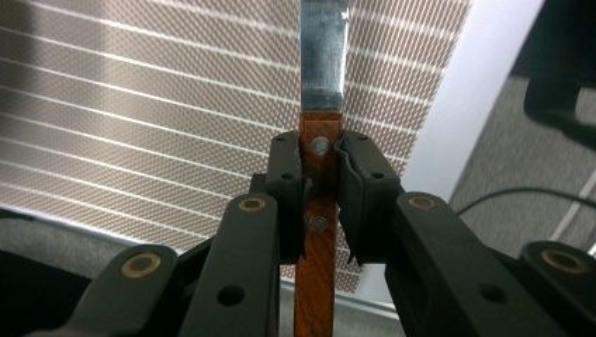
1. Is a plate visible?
No
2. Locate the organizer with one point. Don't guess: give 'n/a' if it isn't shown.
n/a
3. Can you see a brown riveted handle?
Yes
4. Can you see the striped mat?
Yes
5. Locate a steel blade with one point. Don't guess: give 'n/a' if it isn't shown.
(324, 48)
